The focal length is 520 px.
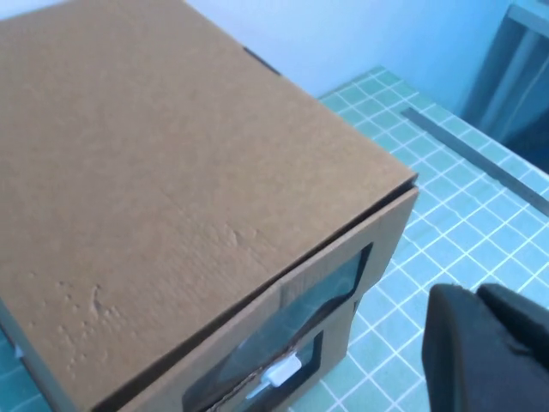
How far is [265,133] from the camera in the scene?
0.394 metres

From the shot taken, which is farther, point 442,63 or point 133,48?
point 442,63

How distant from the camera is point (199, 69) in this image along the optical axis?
42.9 centimetres

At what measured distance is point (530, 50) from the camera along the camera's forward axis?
46.17 inches

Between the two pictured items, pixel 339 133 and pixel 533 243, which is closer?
pixel 339 133

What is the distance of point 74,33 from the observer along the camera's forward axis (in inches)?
17.17

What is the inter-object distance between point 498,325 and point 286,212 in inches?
10.08

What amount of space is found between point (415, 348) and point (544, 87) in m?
0.966

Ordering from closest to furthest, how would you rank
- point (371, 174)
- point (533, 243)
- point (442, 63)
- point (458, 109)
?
point (371, 174) → point (533, 243) → point (442, 63) → point (458, 109)

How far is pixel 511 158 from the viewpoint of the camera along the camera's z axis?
819 mm

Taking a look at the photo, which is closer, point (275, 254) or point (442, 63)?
point (275, 254)

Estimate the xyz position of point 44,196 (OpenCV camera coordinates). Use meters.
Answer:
(-0.146, -0.010, 0.339)

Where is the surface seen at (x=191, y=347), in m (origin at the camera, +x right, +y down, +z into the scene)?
(-0.042, 0.074, 0.285)

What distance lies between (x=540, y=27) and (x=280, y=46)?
633 mm

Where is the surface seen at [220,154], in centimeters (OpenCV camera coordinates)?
(-3.5, -4.3, 37.8)

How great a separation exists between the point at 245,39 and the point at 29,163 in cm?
41.0

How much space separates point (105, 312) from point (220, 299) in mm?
64

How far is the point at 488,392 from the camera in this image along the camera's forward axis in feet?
0.243

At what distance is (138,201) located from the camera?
345 mm

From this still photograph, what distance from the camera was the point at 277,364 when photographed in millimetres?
393

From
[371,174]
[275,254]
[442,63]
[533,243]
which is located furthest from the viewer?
[442,63]

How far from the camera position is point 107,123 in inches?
15.07

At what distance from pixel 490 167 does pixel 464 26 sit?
0.383 m
